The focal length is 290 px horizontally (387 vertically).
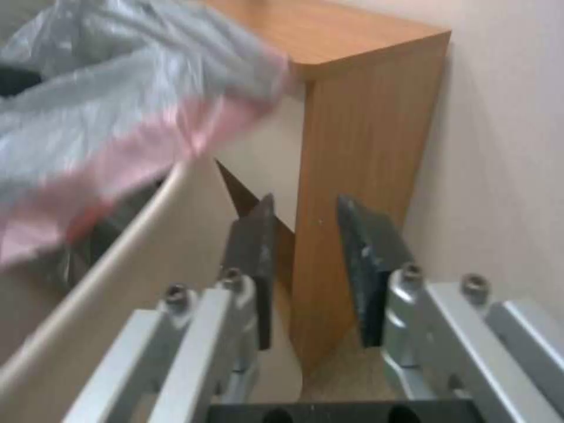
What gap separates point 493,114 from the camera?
444mm

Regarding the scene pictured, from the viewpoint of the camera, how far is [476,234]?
1.688 ft

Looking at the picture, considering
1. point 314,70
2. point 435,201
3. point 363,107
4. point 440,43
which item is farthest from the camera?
point 435,201

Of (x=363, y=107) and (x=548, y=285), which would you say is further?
(x=548, y=285)

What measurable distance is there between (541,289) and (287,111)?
47.9 cm

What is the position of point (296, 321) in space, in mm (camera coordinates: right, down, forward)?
(22, 130, 442)

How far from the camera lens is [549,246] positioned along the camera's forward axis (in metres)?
0.438

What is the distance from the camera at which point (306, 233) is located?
1.207ft

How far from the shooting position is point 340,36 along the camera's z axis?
365mm

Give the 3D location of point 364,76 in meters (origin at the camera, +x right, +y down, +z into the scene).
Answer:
(0.095, -0.118, 0.329)

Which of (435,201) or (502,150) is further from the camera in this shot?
(435,201)

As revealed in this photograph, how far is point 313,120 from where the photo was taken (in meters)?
0.298

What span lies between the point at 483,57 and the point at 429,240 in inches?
10.73

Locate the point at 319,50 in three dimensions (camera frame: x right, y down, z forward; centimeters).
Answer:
(4.1, -13.2, 31.0)

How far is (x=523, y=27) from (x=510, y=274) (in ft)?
0.976

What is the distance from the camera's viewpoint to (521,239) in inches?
18.23

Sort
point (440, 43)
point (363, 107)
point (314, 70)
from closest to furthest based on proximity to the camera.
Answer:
point (314, 70) → point (363, 107) → point (440, 43)

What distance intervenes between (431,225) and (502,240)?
0.120m

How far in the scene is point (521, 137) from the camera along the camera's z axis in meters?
0.426

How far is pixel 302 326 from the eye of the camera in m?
0.460

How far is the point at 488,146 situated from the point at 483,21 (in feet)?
0.476

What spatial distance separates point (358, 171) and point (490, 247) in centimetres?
29.9

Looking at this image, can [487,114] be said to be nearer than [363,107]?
No
